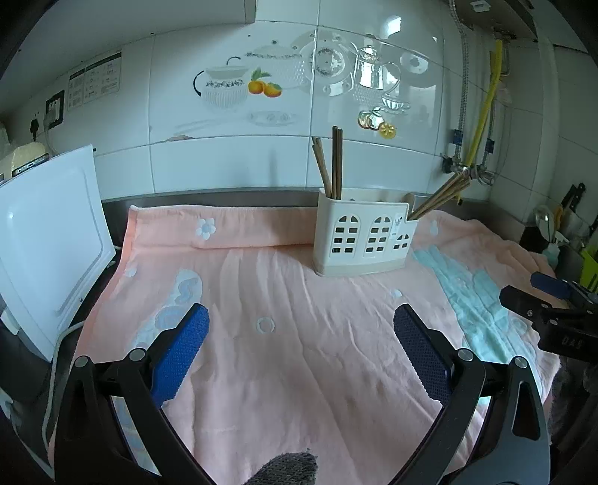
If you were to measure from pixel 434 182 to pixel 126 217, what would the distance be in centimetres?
75.9

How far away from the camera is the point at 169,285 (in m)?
0.342

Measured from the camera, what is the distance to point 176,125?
358 millimetres

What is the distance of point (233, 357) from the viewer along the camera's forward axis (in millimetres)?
244

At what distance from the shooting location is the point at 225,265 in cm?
40.3

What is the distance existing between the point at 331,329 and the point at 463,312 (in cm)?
24.6

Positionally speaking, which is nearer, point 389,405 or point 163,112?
point 389,405

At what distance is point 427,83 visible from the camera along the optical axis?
1.278 feet

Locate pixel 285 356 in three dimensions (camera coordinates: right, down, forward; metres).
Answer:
(-0.019, 0.140, 0.254)

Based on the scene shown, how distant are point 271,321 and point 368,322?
13.9cm

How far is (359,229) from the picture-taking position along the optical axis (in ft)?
1.195

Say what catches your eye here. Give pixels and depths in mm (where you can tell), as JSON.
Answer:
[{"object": "pink towel", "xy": [284, 336], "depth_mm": 282}, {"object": "white plastic utensil holder", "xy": [363, 239], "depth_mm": 375}, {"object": "white cutting board", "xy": [45, 254]}]

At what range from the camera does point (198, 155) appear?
399mm

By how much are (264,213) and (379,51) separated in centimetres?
43.5

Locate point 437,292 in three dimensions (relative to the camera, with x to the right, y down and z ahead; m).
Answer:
(0.255, 0.096, 0.372)

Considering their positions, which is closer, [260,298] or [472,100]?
[260,298]

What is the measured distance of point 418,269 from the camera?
437 mm

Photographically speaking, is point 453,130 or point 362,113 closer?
point 362,113
